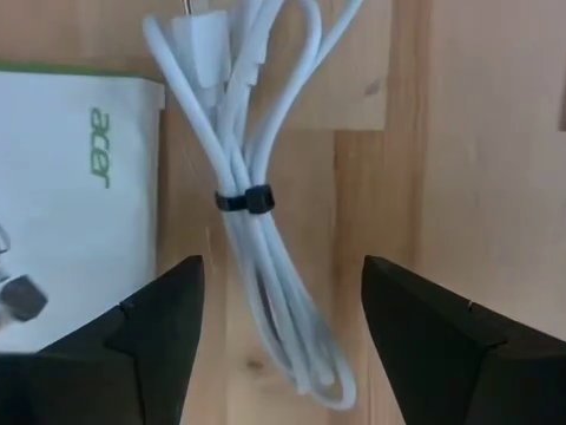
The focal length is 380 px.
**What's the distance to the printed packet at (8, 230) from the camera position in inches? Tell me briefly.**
4.1 inches or so.

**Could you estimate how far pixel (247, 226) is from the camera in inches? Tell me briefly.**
Looks like 4.0 inches.

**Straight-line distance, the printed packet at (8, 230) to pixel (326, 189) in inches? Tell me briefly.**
Around 3.6 inches.

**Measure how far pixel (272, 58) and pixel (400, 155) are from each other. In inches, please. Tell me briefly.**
1.7 inches or so.

